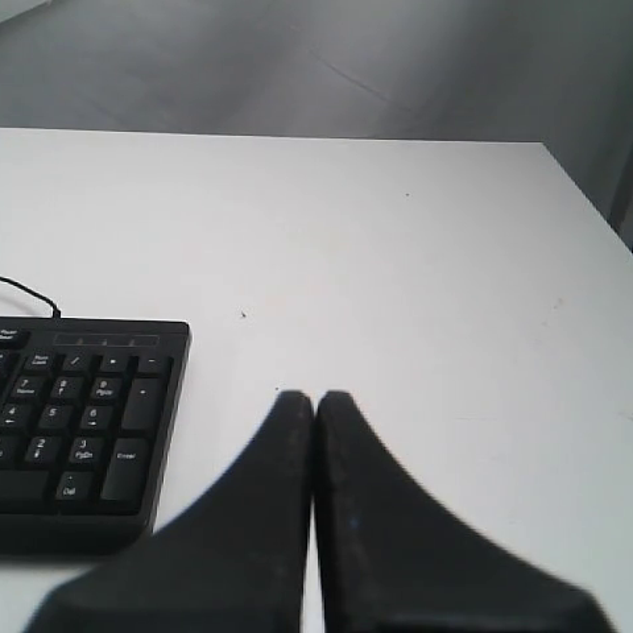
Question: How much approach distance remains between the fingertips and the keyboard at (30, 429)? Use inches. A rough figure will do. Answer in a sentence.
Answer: The along-axis distance from the fingertips to the keyboard at (30, 429) works out to 7 in.

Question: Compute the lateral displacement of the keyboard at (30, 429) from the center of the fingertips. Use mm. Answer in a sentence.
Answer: The sideways correction needed to align the end effector with the keyboard at (30, 429) is 130 mm left.

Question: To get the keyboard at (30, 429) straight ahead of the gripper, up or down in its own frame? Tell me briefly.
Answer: Move the gripper down.

